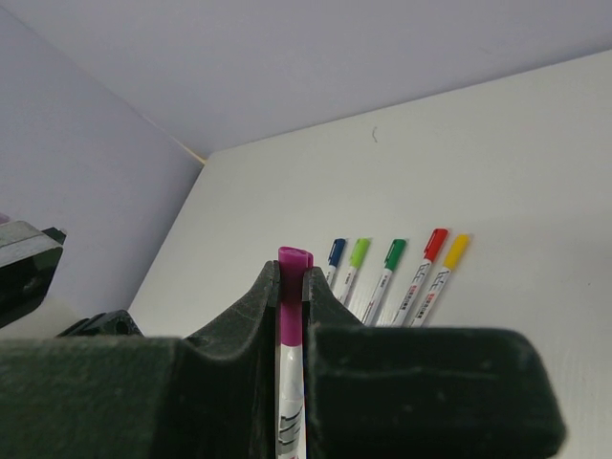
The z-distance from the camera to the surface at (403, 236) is 45.9 centimeters.
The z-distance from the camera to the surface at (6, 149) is 66.3 centimeters.
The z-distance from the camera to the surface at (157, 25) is 59.9 centimeters.
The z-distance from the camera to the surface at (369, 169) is 55.7 centimeters.
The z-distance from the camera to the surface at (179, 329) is 62.4 centimeters.
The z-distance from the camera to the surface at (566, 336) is 31.0 centimeters.
